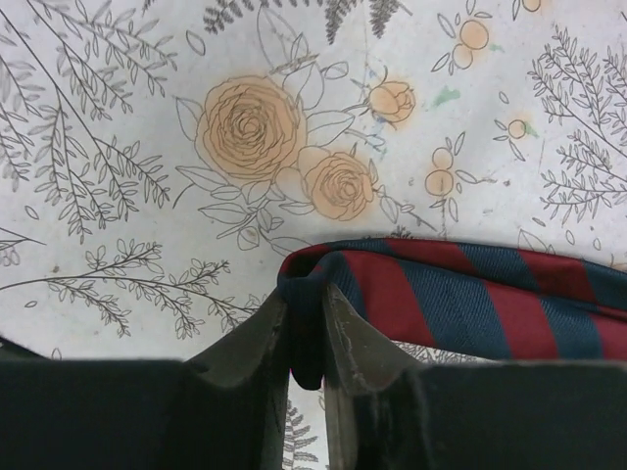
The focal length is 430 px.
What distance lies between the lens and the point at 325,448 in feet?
0.603

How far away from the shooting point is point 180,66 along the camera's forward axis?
0.152 m

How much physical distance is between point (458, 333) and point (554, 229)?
0.066 m

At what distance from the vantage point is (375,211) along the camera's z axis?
17.4 cm

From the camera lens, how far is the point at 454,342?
18.3cm

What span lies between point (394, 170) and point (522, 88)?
0.066 metres

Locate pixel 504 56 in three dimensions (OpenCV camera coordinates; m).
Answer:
(0.079, -0.074, 0.176)

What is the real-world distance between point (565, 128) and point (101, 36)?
190 millimetres

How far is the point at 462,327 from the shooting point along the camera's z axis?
18.2cm

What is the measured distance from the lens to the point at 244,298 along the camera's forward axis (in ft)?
0.550

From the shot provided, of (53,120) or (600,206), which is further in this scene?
(600,206)

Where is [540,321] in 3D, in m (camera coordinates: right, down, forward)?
(0.100, 0.038, 0.187)

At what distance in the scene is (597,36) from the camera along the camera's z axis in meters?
0.183

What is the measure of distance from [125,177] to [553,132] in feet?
0.582

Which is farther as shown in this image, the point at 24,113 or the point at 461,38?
the point at 461,38

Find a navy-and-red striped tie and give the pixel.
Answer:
(498, 299)

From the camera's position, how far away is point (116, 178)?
0.152 m
